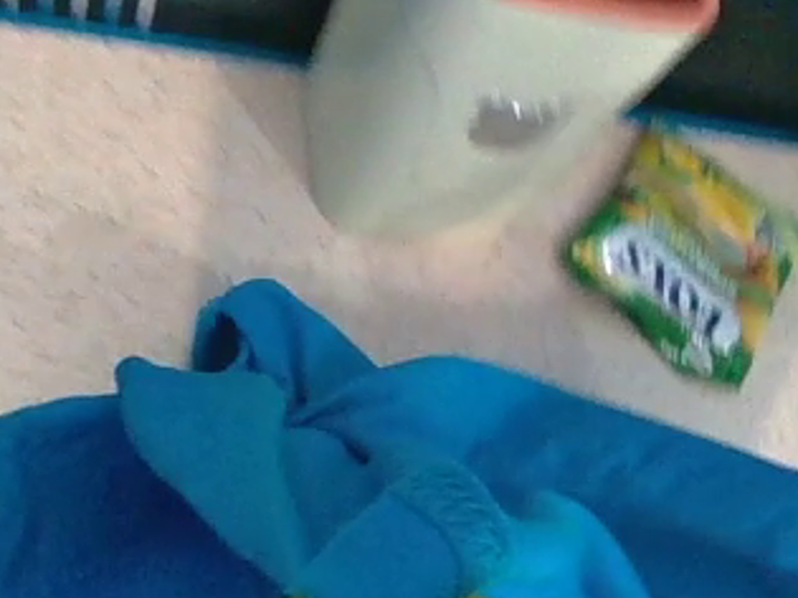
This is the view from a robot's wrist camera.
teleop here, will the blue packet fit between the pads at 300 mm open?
No blue packet in view
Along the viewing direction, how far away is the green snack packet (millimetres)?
603 mm
